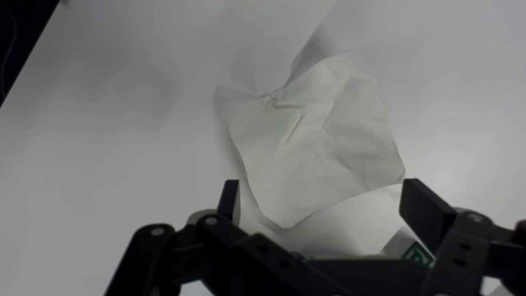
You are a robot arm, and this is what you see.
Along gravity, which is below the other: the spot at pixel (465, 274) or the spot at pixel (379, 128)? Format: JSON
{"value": "spot at pixel (379, 128)"}
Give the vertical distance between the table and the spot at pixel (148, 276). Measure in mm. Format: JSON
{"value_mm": 167}
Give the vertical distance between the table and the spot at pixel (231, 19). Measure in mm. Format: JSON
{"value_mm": 0}
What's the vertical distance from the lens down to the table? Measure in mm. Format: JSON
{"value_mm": 238}
